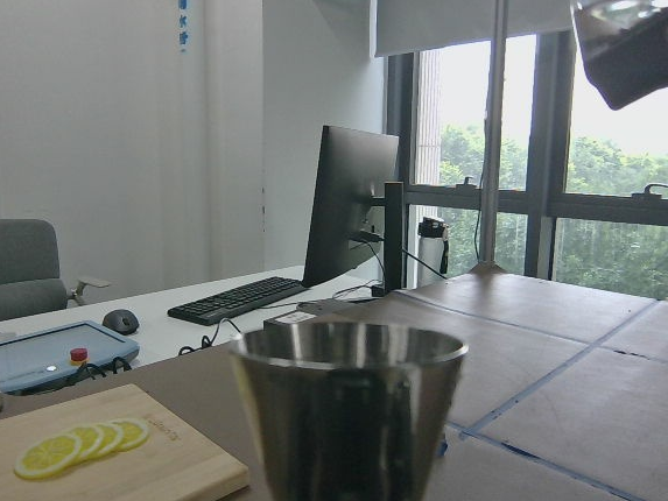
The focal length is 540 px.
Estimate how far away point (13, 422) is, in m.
0.57
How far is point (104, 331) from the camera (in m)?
1.11
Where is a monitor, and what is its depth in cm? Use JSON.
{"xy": [356, 160], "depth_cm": 115.5}
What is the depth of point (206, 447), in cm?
52.4
